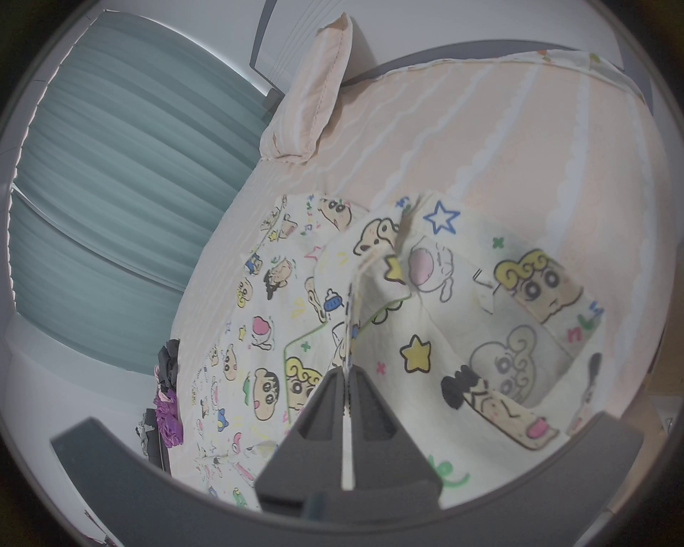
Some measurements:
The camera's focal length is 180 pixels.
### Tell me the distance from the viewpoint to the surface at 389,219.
13.3 cm

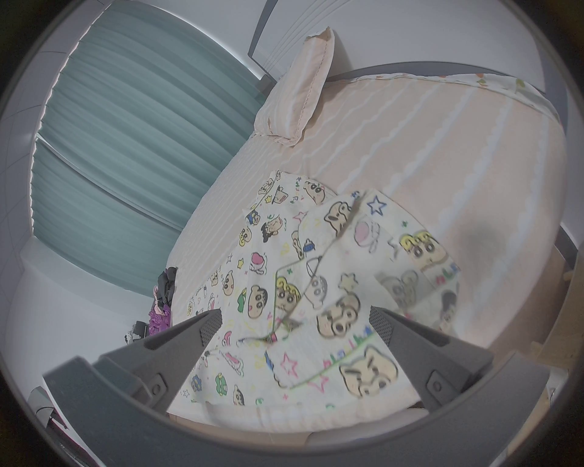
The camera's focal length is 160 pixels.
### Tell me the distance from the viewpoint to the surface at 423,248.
12.9 cm

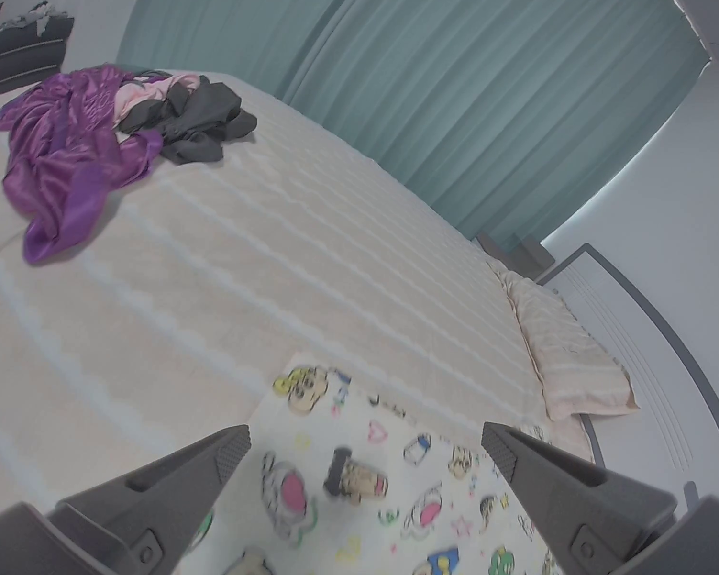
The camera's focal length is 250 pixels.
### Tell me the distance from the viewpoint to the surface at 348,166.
77.4 cm

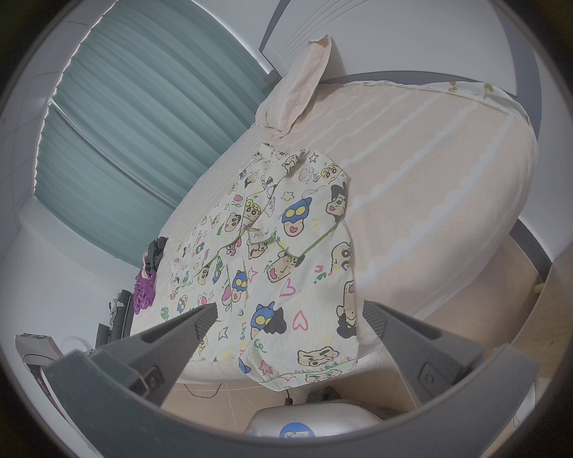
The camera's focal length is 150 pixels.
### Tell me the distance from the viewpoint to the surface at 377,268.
14.1 cm

